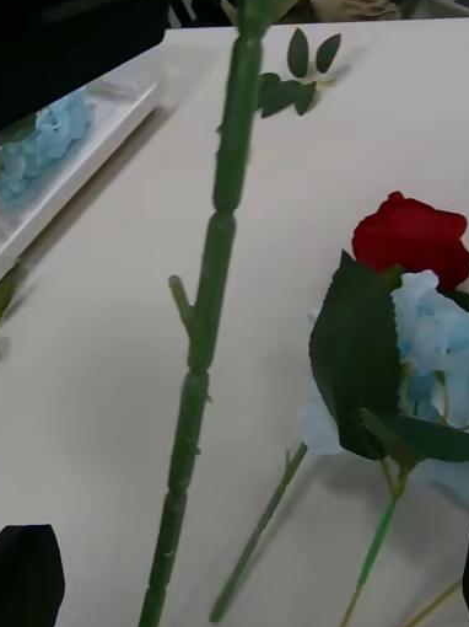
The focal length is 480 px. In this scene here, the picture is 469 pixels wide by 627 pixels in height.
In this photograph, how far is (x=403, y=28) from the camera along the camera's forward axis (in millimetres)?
520

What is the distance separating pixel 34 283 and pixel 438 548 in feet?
1.770

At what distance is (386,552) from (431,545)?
1.05 inches

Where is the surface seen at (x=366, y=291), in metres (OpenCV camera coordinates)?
(0.071, -0.012, 0.257)

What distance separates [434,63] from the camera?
18.42 inches

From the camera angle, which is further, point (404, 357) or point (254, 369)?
point (254, 369)

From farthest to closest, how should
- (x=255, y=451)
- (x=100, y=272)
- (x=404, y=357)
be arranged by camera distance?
1. (x=100, y=272)
2. (x=255, y=451)
3. (x=404, y=357)

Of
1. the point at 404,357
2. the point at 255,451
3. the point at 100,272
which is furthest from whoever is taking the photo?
the point at 100,272

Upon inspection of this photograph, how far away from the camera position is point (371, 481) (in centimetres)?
30.6

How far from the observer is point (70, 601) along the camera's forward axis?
1.220 feet

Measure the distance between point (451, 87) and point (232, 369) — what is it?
333 millimetres

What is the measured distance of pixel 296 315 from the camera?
0.399 metres

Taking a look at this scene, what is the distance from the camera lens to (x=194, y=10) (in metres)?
1.101

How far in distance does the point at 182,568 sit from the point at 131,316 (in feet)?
0.803

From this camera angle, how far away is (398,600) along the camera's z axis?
26.9 centimetres

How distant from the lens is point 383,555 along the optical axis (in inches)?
11.17

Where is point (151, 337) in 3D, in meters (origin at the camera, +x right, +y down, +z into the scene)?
(-0.080, 0.023, 0.471)

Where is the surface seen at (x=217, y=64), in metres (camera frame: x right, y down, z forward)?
(-0.024, -0.360, 0.686)

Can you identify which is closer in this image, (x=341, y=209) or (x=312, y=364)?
(x=312, y=364)

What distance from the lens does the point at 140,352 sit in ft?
1.530

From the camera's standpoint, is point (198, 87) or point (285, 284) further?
point (198, 87)

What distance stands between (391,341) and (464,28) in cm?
41.4

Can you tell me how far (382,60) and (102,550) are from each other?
544 mm
